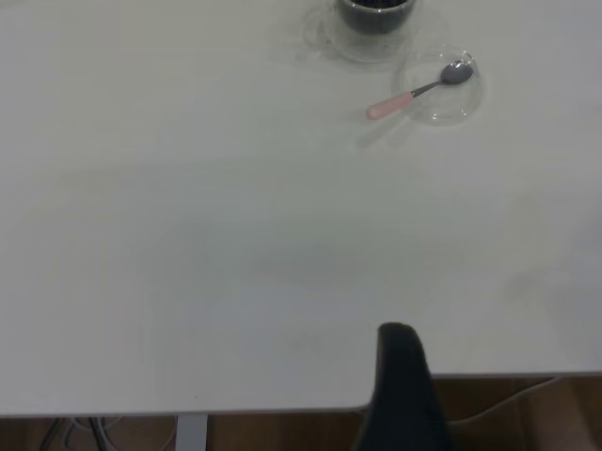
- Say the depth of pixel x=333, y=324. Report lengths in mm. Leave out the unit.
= 479
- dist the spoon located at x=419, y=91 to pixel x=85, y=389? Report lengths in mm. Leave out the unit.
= 407
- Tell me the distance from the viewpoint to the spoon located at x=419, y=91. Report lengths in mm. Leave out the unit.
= 576
